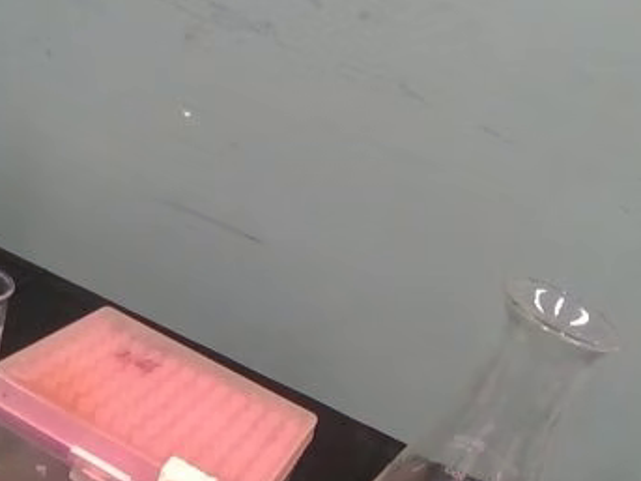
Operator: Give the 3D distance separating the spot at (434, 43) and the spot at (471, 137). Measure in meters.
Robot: 0.082
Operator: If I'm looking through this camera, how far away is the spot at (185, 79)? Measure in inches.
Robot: 27.2
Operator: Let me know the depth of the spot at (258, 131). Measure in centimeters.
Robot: 68.3
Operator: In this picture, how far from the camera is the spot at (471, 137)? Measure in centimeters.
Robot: 63.1
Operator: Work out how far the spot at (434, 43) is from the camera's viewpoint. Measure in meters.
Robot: 0.621
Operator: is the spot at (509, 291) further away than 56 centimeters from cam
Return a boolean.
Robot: False
